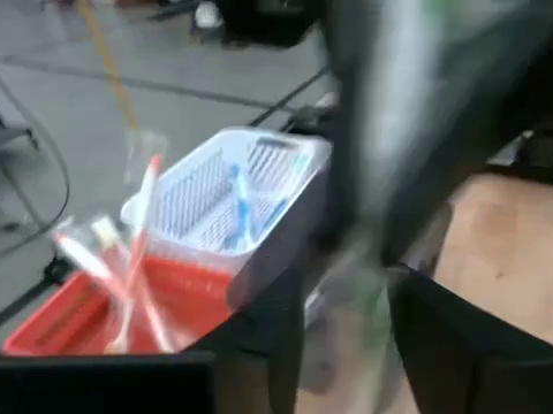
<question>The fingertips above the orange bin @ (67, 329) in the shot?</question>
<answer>Yes</answer>
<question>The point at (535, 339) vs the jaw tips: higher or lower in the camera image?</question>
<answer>Lower</answer>
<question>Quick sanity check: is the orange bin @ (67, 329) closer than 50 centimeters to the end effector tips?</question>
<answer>Yes</answer>
